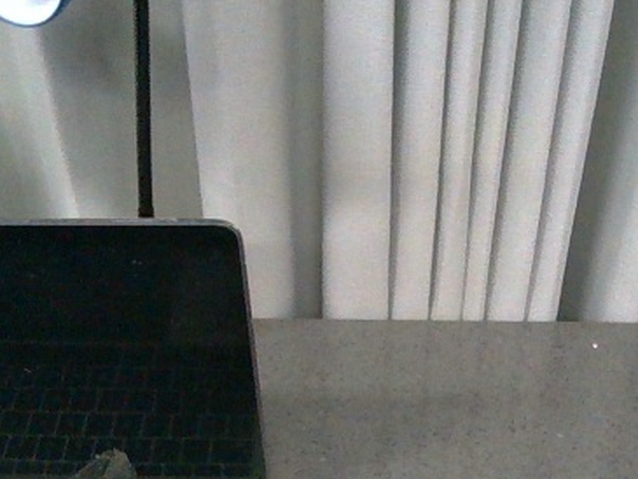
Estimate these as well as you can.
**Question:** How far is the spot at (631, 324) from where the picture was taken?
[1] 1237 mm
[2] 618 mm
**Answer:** [2]

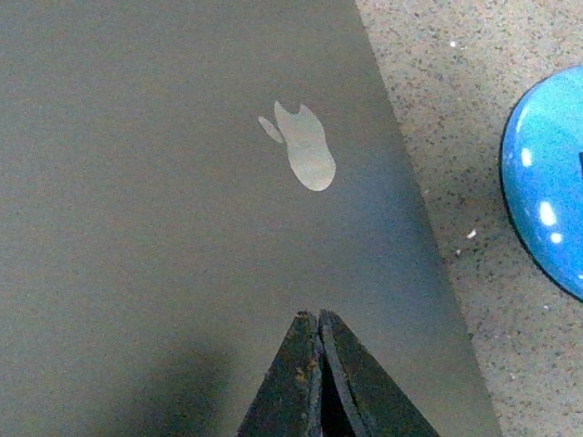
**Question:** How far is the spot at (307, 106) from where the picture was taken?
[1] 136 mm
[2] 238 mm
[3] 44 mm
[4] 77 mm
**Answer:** [2]

